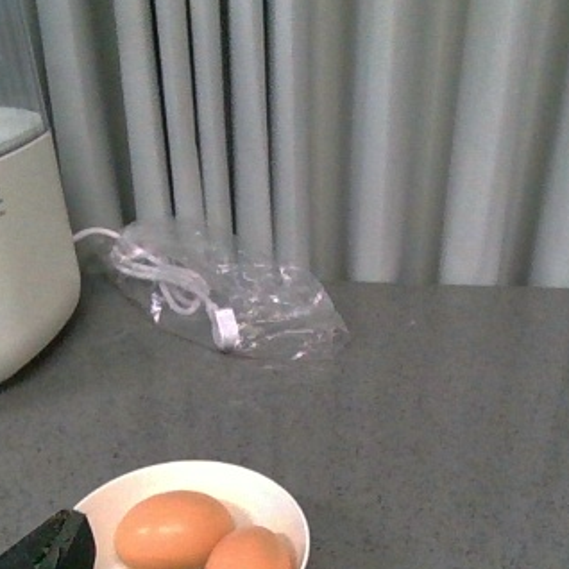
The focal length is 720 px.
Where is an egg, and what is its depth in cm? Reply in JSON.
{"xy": [169, 534], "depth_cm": 34.4}
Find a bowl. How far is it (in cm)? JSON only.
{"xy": [256, 500], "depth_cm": 36.7}
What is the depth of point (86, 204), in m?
0.68
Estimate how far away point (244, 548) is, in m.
0.33
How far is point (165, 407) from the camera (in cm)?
50.7
